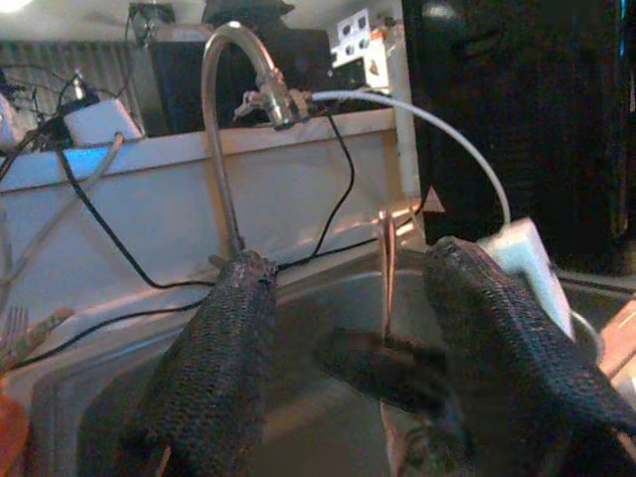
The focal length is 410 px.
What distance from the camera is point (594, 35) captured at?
1.305 feet

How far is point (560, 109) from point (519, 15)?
0.119 meters

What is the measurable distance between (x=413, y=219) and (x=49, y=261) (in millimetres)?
530

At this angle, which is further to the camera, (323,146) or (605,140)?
(323,146)

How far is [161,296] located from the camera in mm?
536

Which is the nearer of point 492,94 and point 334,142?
point 492,94

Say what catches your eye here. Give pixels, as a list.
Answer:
- spoon (388,268)

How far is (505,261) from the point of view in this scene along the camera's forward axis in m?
0.157

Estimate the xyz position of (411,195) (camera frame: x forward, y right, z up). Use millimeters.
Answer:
(673, 153, 82)

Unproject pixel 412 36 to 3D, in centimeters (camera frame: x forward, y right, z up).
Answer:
(57.0, 13.2, 30.0)

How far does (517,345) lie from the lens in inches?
2.58

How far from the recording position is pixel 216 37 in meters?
0.413

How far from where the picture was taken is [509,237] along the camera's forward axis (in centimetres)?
16.0

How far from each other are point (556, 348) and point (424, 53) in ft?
1.929

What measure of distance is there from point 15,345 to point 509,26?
0.607 m

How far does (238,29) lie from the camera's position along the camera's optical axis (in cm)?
38.3

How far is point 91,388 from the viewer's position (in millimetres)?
406

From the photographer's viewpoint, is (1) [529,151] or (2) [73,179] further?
(1) [529,151]
